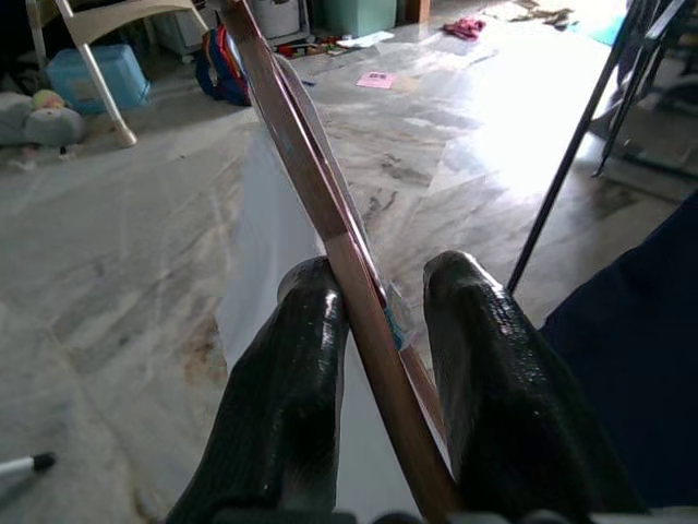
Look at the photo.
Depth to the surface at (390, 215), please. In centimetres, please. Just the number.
123.7
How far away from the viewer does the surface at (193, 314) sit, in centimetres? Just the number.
101.7
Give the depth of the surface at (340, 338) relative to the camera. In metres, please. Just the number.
0.073
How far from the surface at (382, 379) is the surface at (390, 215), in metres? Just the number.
1.172
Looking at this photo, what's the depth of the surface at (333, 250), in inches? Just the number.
3.5
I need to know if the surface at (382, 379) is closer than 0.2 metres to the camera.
Yep
